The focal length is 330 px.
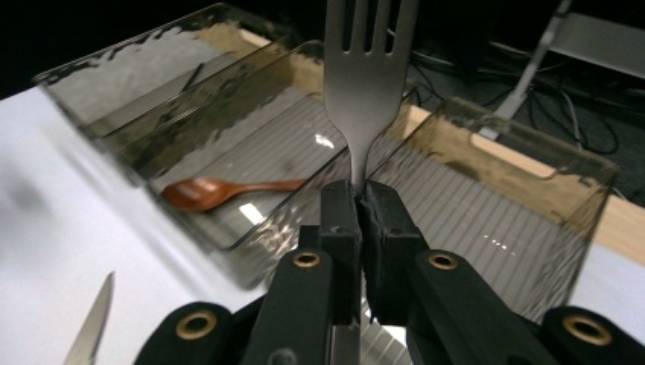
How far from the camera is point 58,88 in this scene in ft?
1.27

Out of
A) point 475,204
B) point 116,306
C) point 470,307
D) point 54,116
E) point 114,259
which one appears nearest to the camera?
point 470,307

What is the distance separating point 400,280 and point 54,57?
0.84 m

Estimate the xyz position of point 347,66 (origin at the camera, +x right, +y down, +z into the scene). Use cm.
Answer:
(0.7, -3.2, 9.0)

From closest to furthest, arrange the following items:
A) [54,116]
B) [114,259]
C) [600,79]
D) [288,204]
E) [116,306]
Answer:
[288,204] < [116,306] < [114,259] < [54,116] < [600,79]

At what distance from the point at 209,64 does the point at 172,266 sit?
13.32 inches

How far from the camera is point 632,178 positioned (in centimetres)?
123.3

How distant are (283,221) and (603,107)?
5.994ft

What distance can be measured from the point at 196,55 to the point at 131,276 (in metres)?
0.34

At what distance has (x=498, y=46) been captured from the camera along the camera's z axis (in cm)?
177.6

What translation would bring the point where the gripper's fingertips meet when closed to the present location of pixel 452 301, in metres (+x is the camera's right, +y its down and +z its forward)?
(0.014, 0.014, -0.056)

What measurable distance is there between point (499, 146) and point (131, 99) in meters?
0.47

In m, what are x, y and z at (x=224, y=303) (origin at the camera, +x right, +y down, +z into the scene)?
(-0.082, 0.101, 0.275)

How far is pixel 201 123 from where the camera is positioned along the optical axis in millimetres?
345

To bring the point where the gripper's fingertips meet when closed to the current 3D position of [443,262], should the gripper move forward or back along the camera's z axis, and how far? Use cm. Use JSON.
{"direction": "back", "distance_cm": 4.4}

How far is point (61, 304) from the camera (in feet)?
0.92

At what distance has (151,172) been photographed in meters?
0.35

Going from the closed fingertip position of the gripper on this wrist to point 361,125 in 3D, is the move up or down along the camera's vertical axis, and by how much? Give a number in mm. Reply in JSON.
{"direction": "up", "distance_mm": 22}

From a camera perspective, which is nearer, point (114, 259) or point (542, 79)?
point (114, 259)

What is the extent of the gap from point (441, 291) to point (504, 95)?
1.75 meters

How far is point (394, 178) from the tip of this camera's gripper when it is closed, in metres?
0.22

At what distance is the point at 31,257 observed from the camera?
31.1 centimetres

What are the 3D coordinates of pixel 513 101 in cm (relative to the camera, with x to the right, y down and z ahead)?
(85.7, -36.4, 147.2)

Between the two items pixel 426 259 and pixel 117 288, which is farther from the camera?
pixel 117 288

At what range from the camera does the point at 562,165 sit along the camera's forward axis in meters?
0.30

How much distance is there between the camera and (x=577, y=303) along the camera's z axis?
270mm

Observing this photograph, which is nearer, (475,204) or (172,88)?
(475,204)
